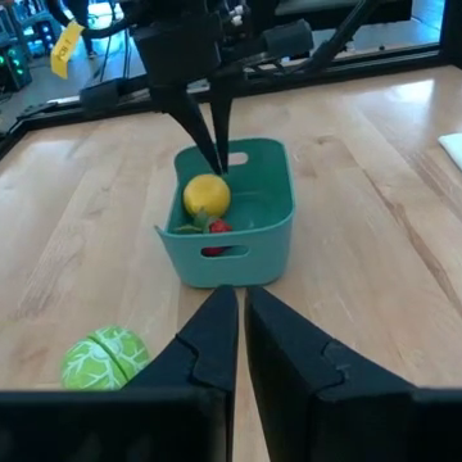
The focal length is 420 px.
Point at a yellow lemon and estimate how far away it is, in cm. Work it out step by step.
Location: (205, 191)
Endpoints: (184, 195), (230, 195)
Span in pixels = 230 − 184 = 46 px
Real span ≈ 4.3 cm
Distance from the camera = focal length × real span / span in pixels = 420 × 4.3 / 46 = 39.3 cm
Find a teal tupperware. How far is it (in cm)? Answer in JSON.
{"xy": [250, 263], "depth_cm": 29.7}
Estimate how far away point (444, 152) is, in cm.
44.1
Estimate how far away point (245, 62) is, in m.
0.313
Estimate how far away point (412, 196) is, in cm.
38.2
